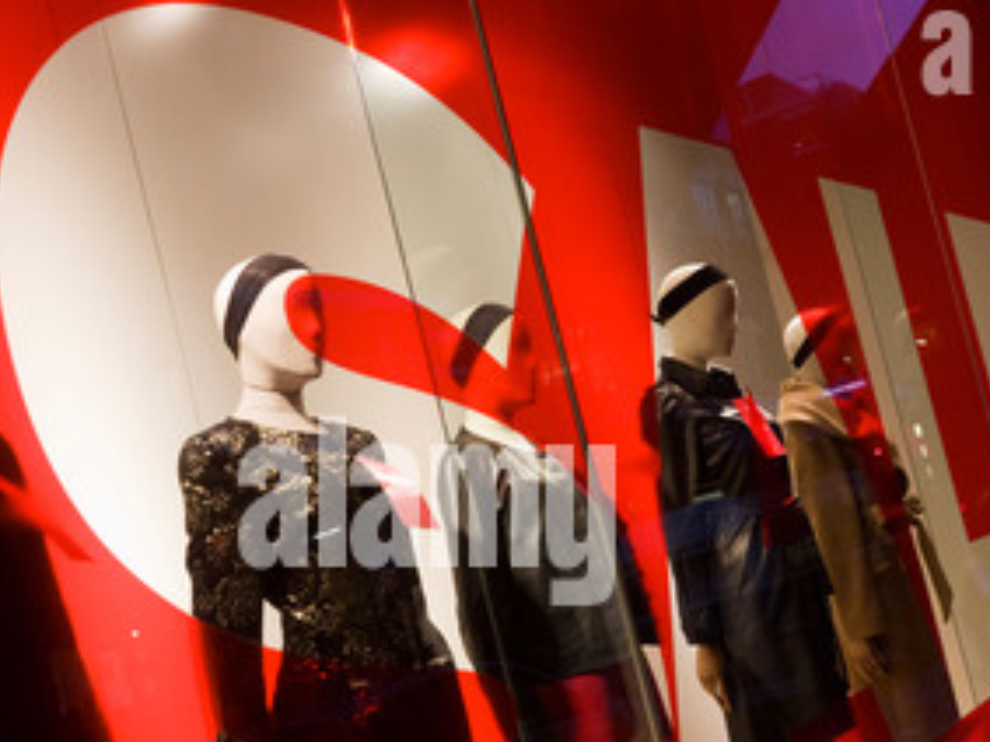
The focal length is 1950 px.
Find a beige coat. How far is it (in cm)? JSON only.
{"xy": [869, 568], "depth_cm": 413.5}
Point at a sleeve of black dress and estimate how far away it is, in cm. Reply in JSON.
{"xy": [229, 635], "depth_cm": 275.8}
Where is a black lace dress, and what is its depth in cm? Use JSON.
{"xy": [341, 726], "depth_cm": 284.8}
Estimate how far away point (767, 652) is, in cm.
376.2
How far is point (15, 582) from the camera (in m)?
2.52
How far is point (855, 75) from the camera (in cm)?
457.6
